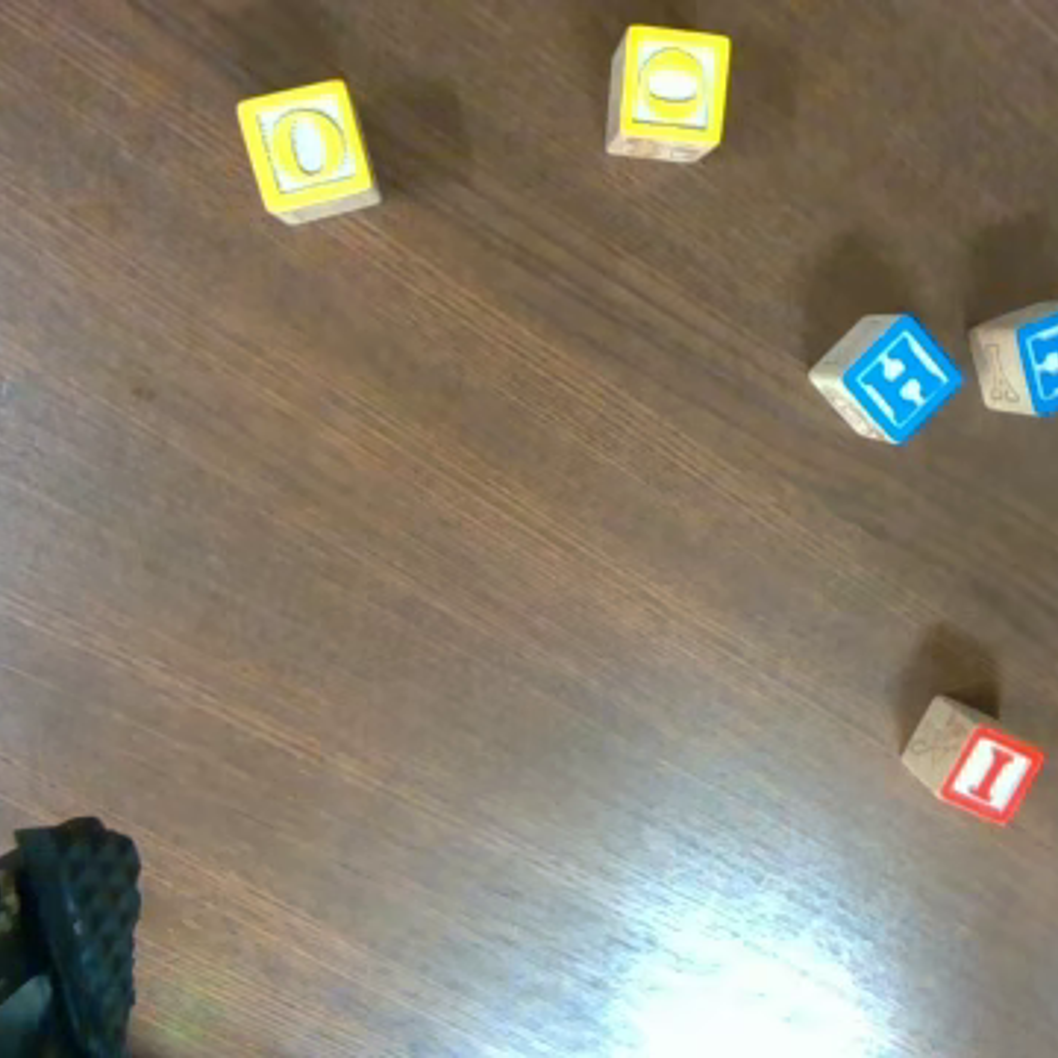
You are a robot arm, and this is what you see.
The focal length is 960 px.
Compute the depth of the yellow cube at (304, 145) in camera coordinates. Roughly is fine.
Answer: Estimated at 263 millimetres.
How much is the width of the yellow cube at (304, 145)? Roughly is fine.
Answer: About 31 millimetres.
